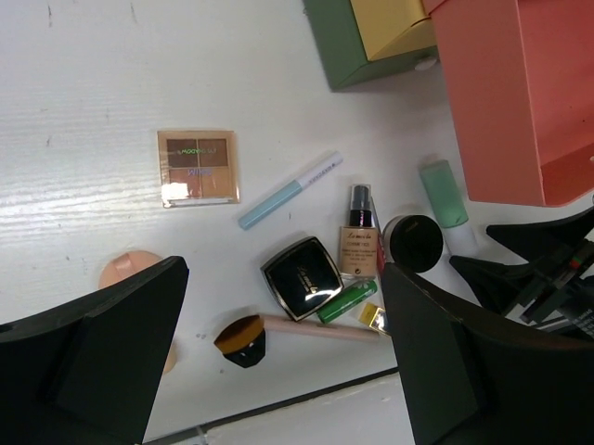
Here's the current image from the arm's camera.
<question>Has the point at (303, 139) got more than 0.5 m of space between it and the camera? Return a boolean.</question>
<answer>false</answer>
<question>Has the point at (577, 291) got more than 0.2 m of space between it and the camera? Return a boolean.</question>
<answer>true</answer>
<question>Has the point at (457, 231) got more than 0.2 m of space between it and the camera? Return a boolean.</question>
<answer>true</answer>
<question>Has the point at (554, 25) got more than 0.54 m of space between it and the camera? Return a boolean.</question>
<answer>false</answer>
<question>Has the point at (427, 315) got more than 0.2 m of space between it and the camera? Return a boolean.</question>
<answer>false</answer>
<question>Has the point at (531, 133) got more than 0.1 m of space between it and the camera? Return a boolean.</question>
<answer>true</answer>
<question>What distance is the point at (409, 161) from the camera at?</question>
<answer>approx. 0.407 m</answer>
